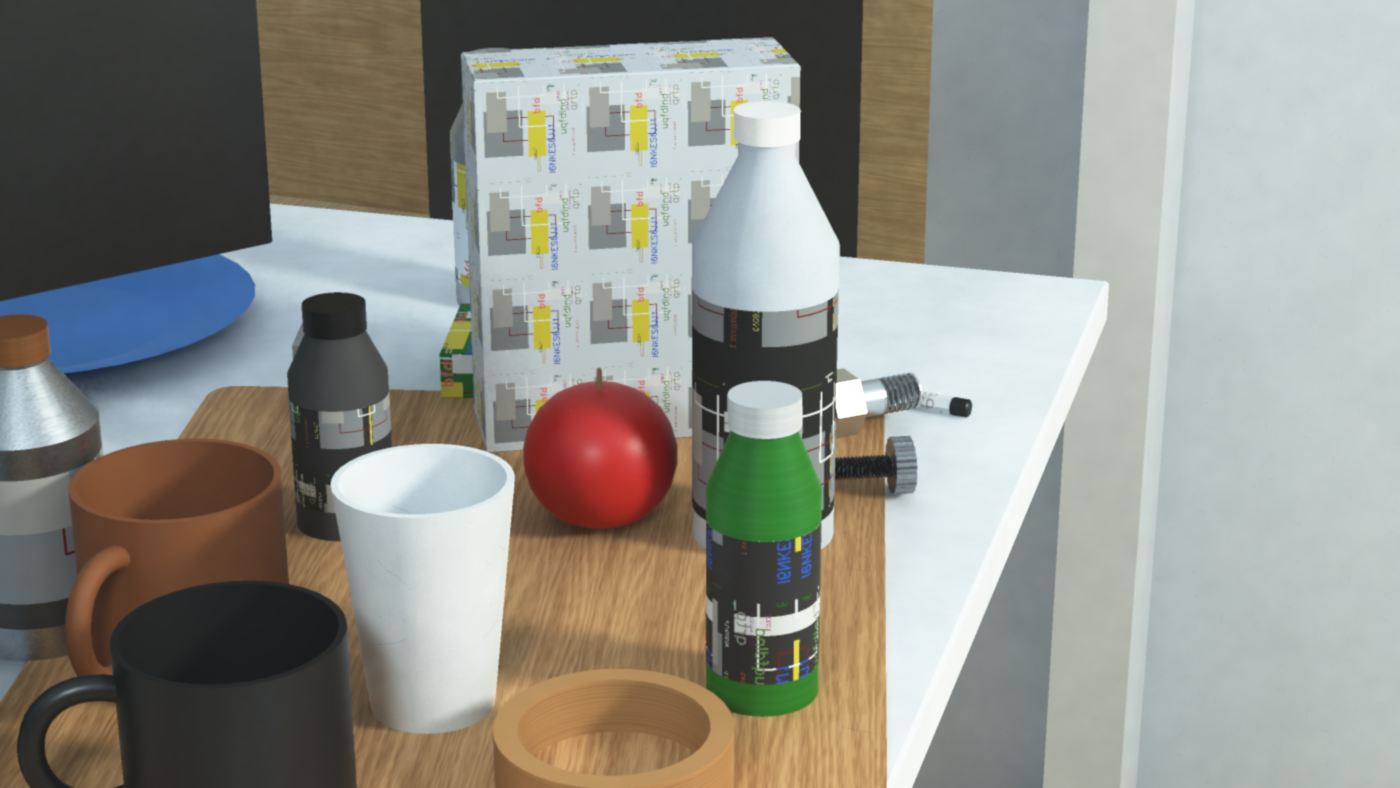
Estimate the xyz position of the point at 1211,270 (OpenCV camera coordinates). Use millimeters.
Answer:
(464, -112, 2246)

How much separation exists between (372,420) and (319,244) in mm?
461

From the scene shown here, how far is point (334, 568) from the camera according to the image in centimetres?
115.6

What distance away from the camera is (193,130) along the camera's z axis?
1239 mm

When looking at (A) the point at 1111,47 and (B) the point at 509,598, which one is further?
(A) the point at 1111,47

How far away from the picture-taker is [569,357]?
1.271 m

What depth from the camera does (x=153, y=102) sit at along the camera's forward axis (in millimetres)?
1221

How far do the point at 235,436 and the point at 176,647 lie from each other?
1.182ft

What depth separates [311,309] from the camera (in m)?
1.155

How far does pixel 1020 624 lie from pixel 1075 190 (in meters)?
0.447

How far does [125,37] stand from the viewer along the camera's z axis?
3.943 ft

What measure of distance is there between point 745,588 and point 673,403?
0.979 feet

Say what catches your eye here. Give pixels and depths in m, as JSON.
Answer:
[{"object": "bottle", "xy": [763, 557], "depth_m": 0.998}]

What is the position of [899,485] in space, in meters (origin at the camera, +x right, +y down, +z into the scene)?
(0.098, 0.045, 1.221)

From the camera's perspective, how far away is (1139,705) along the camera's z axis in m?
2.391

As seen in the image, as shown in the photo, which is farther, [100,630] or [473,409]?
[473,409]

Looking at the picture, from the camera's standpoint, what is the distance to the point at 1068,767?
2.283 m

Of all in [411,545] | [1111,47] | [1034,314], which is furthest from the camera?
[1111,47]
